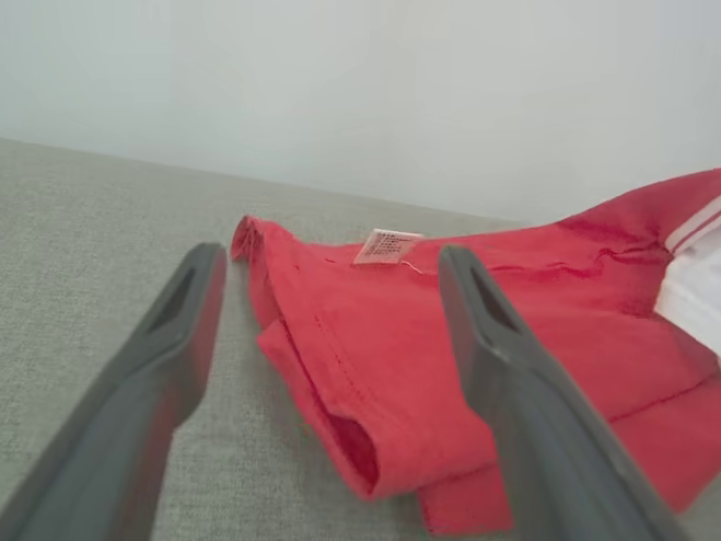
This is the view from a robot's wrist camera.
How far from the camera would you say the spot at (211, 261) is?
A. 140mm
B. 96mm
B.

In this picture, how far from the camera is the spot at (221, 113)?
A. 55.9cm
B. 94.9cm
A.

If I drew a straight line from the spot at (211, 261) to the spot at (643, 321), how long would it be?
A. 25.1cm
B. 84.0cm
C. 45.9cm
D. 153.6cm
A.

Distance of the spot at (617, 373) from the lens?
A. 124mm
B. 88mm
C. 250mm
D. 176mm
C.

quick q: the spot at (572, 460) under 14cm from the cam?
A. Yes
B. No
A.

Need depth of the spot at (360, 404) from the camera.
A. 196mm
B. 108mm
A.

